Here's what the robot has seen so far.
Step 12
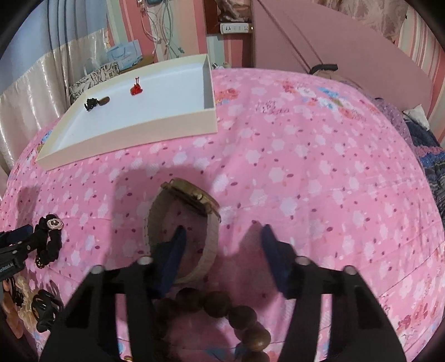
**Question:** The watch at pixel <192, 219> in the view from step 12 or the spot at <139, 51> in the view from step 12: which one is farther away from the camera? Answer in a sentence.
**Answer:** The spot at <139, 51> in the view from step 12, it's more distant.

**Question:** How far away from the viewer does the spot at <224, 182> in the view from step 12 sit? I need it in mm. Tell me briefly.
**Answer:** Looks like 154 mm.

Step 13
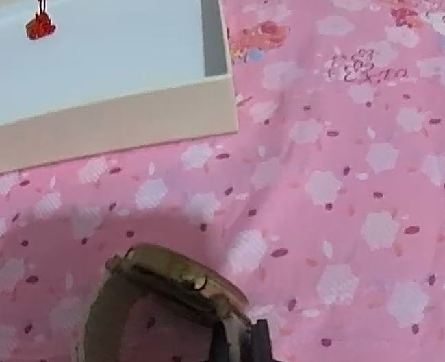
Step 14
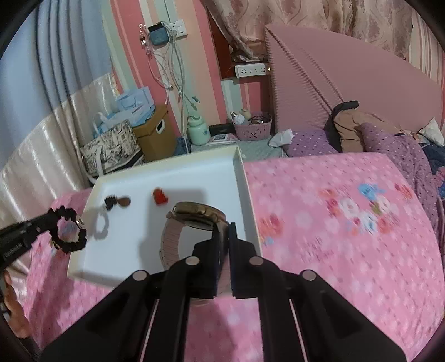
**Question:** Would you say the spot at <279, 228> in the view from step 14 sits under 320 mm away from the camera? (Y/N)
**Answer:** Y

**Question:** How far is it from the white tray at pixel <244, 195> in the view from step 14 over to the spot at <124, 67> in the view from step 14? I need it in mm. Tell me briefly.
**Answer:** Roughly 912 mm in a straight line.

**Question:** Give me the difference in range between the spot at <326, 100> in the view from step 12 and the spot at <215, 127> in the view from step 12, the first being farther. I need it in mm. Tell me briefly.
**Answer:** Estimated 34 mm.

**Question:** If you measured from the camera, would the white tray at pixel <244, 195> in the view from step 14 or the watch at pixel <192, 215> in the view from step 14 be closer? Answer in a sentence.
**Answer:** I'd say the watch.

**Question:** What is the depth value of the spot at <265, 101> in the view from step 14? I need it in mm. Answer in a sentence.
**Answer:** Its depth is about 828 mm.

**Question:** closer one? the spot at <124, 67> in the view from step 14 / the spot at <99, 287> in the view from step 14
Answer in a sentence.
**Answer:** The spot at <99, 287> in the view from step 14 is closer to the camera.

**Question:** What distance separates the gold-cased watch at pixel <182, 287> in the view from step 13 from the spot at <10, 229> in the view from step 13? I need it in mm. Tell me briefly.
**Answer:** Estimated: 113 mm.

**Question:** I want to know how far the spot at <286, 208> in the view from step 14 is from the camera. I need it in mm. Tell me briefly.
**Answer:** Close to 236 mm.

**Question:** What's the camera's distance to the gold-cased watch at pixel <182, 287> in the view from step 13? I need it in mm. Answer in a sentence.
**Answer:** I'd estimate 117 mm.

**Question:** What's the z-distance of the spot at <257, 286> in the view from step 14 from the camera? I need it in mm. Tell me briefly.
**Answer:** 62 mm or so.

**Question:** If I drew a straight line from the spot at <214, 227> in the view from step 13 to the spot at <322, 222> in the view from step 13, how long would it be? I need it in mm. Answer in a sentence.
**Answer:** My estimate is 43 mm.

